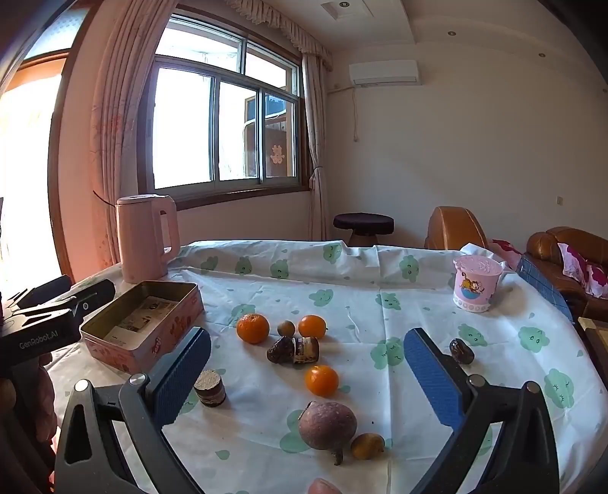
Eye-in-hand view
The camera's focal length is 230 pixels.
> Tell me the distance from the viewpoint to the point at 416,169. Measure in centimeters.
Approximately 217.0 cm.
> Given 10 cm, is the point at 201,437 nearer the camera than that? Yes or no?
no
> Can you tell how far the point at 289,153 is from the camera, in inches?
About 91.4 in.
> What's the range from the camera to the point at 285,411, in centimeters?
20.6 cm, roughly.
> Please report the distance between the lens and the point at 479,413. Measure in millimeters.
Roughly 46 mm.
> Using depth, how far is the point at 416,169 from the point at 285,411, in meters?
approx 2.573 m
